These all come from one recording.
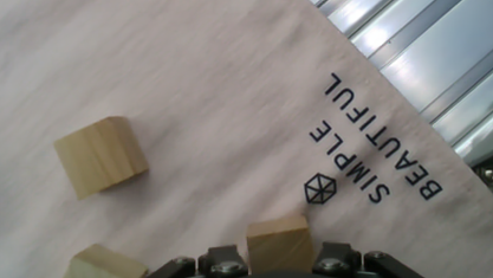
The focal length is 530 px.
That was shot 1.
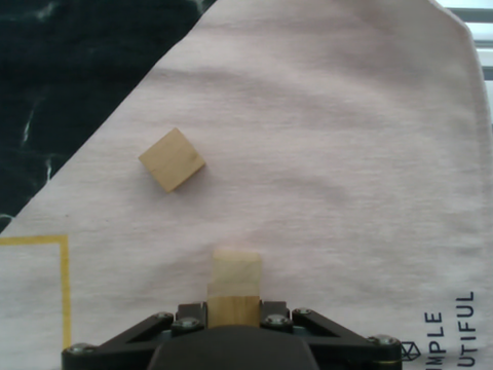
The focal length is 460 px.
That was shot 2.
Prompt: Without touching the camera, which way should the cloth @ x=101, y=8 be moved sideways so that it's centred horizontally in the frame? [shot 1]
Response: right

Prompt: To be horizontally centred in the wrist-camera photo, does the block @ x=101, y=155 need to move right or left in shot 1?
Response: right

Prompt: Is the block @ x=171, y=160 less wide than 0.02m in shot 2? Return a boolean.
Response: false

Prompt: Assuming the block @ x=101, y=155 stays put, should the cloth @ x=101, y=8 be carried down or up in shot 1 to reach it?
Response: down

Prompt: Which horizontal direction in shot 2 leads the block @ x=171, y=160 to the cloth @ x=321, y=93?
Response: right

